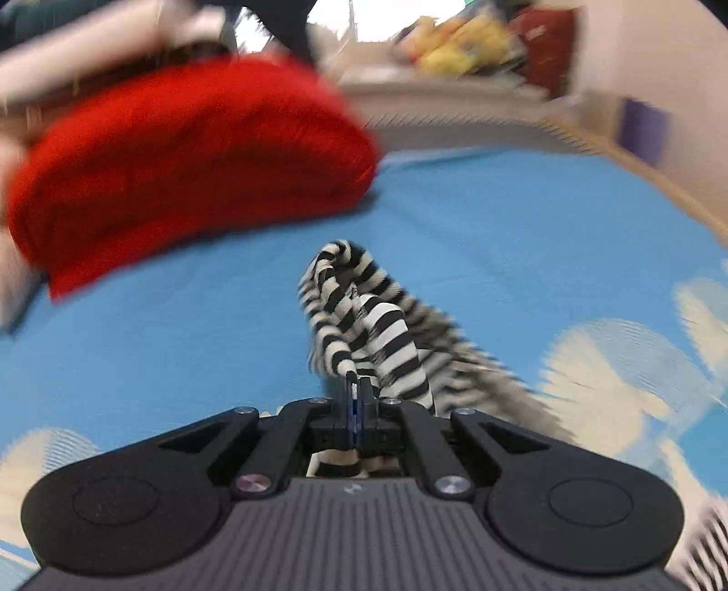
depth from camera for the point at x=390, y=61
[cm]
approx. 99.8cm

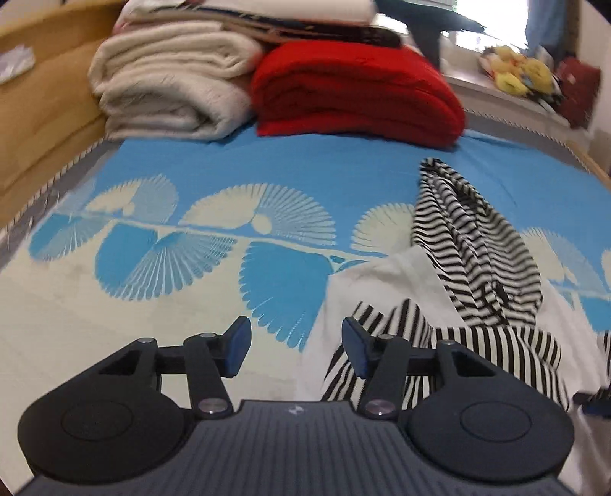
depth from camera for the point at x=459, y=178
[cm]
approx. 50.4cm

